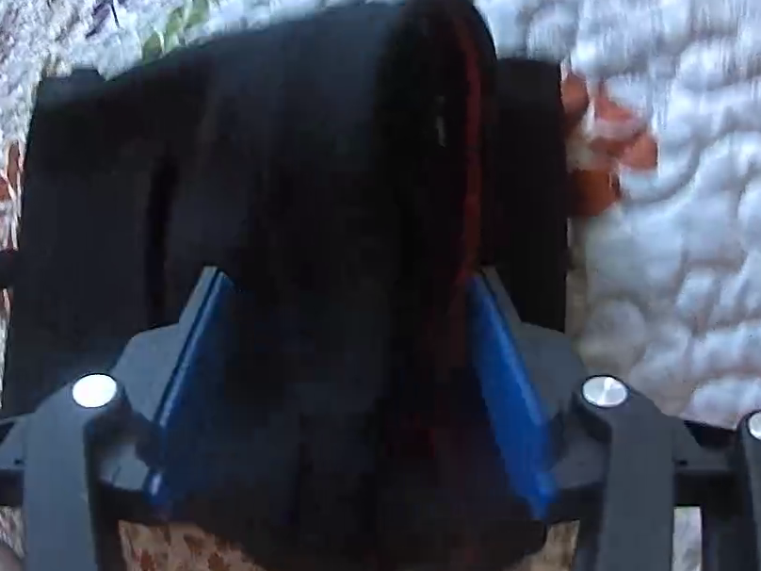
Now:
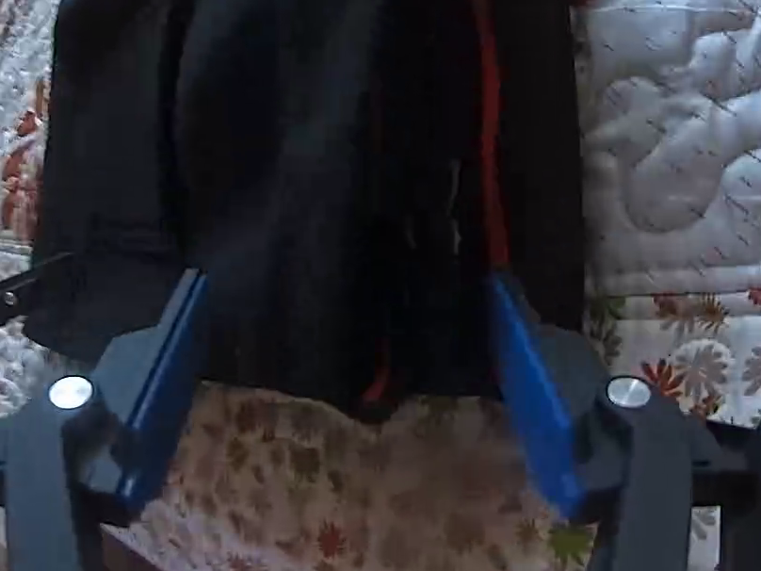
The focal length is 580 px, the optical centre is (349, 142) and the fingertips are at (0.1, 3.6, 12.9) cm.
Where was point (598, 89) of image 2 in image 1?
[588, 306]
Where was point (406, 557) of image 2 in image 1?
out of view
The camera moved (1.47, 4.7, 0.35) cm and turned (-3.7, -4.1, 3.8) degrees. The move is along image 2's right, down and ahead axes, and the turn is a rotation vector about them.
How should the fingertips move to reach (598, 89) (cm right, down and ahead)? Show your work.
Same point in image 1: (588, 306)
Lens distortion: too large to triangulate
Depth by eye: about 14.2 cm
Right of the camera: about 6.5 cm
Down from the camera: about -1.4 cm
Offset = (right, down, depth) - fingertips = (6.5, -1.4, 14.2) - (0.1, 3.6, 12.9) = (6.4, -5.0, 1.3) cm
If I closed now, would that point be between the fingertips? no
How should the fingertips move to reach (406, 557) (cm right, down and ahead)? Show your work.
Same point in image 1: out of view, so can't triangulate
Depth by eye: about 14.5 cm
Right of the camera: about 1.8 cm
Down from the camera: about 12.8 cm
Offset = (right, down, depth) - fingertips = (1.8, 12.8, 14.5) - (0.1, 3.6, 12.9) = (1.7, 9.2, 1.6) cm
If I closed now, would that point be between the fingertips? no
